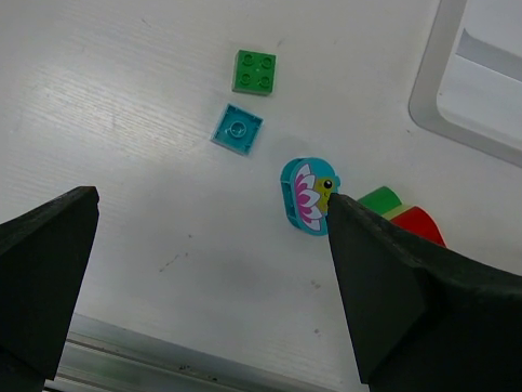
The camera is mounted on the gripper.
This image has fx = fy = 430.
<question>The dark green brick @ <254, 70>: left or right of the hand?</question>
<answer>Looks like right.</answer>
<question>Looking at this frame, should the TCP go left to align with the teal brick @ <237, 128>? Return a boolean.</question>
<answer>False</answer>
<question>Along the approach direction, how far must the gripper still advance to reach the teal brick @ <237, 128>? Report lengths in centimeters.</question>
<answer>Roughly 15.4 cm.</answer>
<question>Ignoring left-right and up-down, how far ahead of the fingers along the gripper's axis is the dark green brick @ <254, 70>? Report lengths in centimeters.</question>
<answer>Close to 19.1 cm.</answer>
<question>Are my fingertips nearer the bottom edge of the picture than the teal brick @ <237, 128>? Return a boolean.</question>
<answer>True.</answer>
